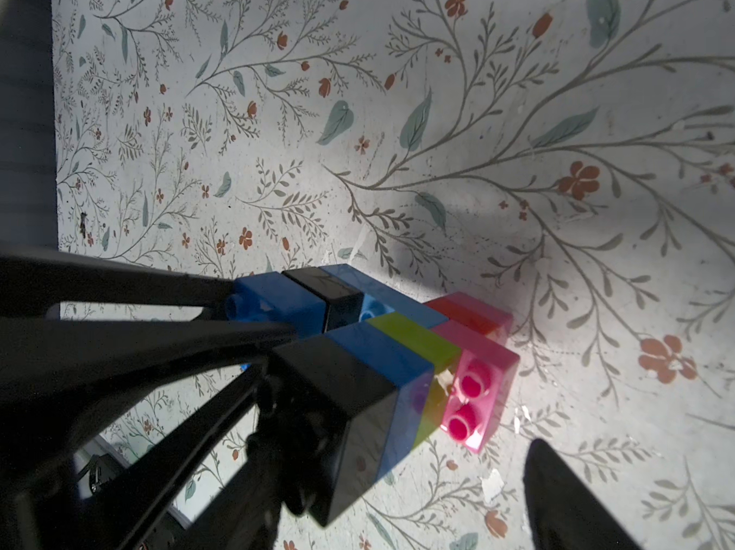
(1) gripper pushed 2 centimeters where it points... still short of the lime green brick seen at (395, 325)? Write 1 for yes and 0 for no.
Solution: 1
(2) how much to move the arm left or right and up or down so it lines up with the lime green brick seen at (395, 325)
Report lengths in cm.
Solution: left: 0.7, up: 0.8
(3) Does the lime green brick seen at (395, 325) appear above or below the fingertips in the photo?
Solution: above
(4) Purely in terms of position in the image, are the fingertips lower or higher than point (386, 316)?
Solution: lower
